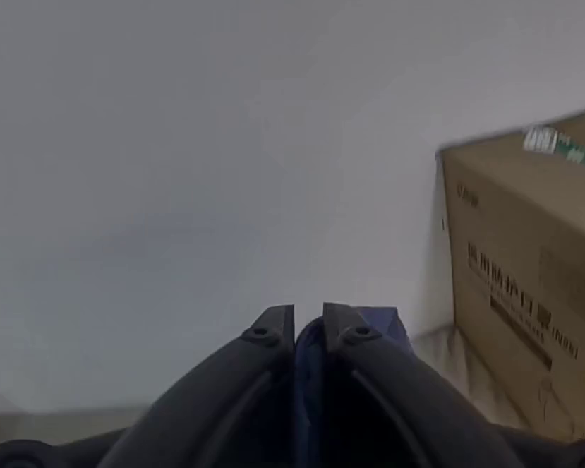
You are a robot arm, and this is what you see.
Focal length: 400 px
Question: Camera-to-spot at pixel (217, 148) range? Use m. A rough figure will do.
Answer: About 0.74 m

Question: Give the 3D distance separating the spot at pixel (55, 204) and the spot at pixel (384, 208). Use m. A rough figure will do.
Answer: About 0.70 m

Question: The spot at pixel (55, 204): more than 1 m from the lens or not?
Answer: No

